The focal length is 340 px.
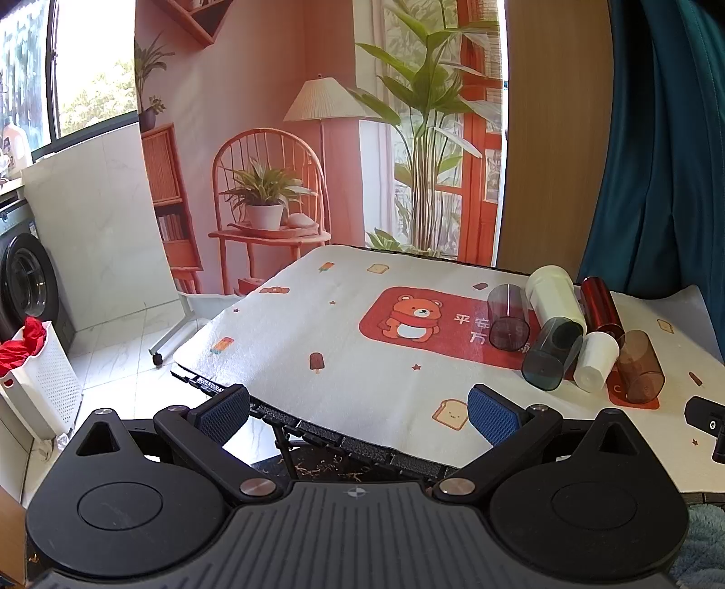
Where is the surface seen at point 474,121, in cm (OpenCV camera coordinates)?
(29.7, -46.9, 72.7)

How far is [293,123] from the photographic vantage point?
0.84 meters

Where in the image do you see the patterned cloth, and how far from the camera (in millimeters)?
(345, 326), 535 millimeters

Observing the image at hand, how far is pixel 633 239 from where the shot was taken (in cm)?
50.6

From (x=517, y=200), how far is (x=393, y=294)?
17.71 inches

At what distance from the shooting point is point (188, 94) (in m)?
0.84

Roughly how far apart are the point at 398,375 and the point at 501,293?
21.1 cm

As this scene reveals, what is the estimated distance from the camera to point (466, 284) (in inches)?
25.40

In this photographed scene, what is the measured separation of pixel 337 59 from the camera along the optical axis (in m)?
0.72

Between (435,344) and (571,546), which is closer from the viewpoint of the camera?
(571,546)

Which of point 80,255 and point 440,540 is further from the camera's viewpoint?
point 80,255

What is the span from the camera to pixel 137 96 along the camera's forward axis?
2.814 ft

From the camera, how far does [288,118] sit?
2.738 feet

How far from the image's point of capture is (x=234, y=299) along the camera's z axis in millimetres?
1240

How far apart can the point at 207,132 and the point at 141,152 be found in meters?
0.66

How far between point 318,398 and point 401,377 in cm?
11.0

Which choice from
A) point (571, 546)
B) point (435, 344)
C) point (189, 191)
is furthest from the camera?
point (189, 191)

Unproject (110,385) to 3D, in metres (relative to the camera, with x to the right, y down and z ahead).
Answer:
(-1.007, 0.323, 1.085)
